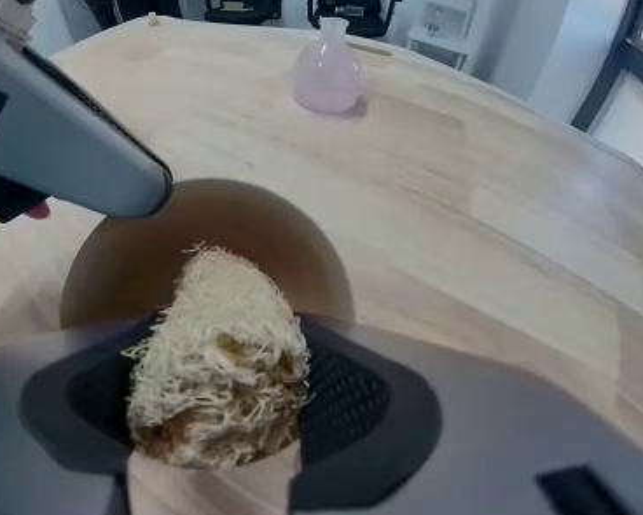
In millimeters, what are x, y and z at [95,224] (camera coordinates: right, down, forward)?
(-168, -16, 151)

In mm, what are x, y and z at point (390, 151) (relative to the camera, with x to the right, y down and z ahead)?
(70, -97, 246)

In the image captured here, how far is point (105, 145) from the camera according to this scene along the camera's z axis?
5.4 centimetres

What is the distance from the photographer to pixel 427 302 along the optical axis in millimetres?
180

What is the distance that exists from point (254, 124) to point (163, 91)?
0.15 meters

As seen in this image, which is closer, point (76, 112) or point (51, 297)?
point (76, 112)

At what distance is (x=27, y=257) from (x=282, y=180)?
0.718 ft

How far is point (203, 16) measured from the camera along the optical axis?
4.620ft

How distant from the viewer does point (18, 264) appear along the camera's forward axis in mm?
119

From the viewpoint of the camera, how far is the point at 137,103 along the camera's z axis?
0.23 m

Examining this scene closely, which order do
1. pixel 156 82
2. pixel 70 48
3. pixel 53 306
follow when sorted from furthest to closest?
pixel 70 48 → pixel 156 82 → pixel 53 306

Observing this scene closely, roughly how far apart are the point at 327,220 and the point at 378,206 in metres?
0.04

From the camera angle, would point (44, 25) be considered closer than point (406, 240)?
No

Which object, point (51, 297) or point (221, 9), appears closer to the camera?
point (51, 297)

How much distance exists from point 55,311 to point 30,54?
15.8 cm

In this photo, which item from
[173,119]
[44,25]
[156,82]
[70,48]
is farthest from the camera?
[44,25]

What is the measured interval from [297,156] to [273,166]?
0.086 feet

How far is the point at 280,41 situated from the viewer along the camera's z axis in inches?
14.34

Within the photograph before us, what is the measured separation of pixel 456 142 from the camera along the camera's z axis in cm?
27.2

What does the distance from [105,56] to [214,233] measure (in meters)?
0.55

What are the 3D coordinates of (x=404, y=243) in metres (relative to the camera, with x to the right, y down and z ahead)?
(0.059, -0.009, 0.198)

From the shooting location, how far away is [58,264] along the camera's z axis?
131mm

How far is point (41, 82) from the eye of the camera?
0.106 ft
